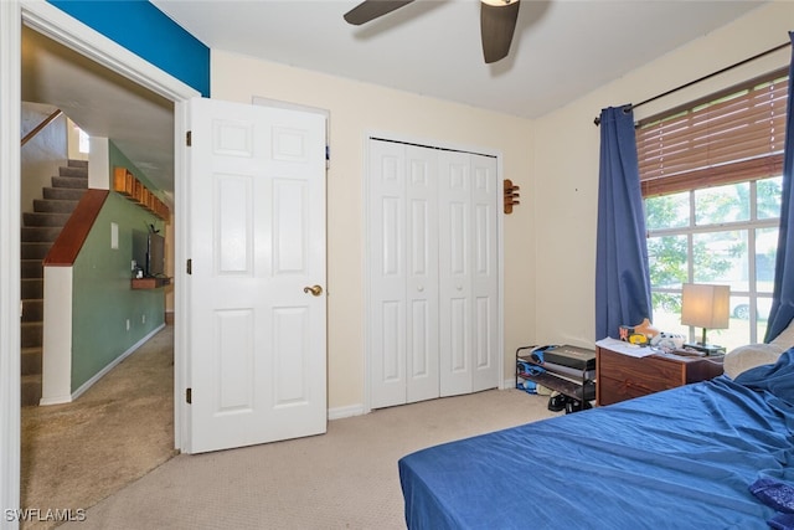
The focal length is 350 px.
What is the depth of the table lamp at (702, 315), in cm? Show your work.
Edge pixels: (705, 283), (705, 353)
Real span ≈ 38.8 cm
Apparent span = 353 - 283 = 70 px
Distance from the camera = focal length × real span / apparent span = 350 × 38.8 / 70 = 194.0 cm
